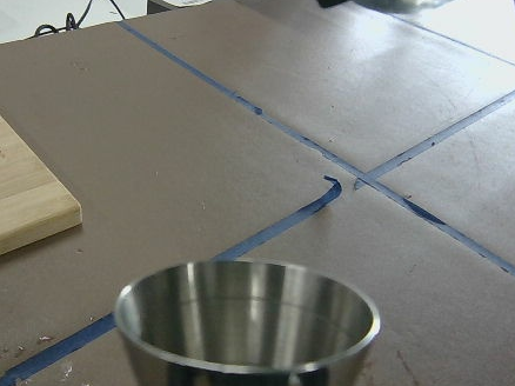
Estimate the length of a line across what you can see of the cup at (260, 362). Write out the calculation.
Physical size ≈ 4.7 cm
Opposite edges: (131, 362), (361, 362)
Size in pixels = 361 - 131 = 230 px
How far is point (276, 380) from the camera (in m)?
0.10
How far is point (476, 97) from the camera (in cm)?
64.4
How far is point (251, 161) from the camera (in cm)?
49.0
